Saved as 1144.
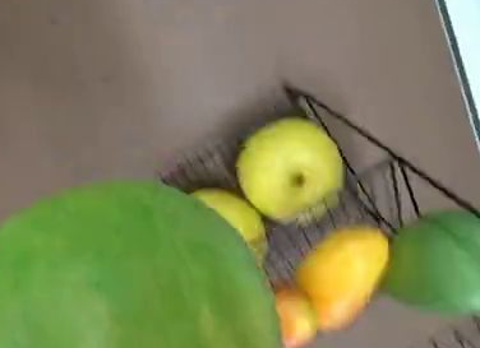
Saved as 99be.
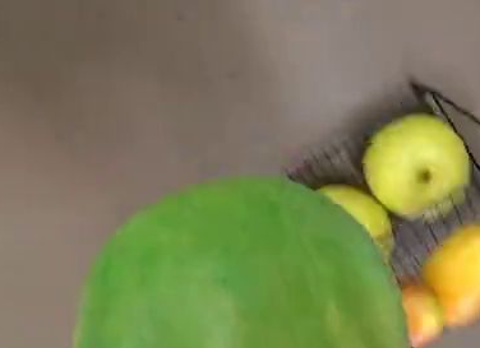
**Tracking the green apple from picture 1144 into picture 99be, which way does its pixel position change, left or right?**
Right

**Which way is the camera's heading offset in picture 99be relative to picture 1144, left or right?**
Left

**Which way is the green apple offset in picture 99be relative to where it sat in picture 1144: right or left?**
Right

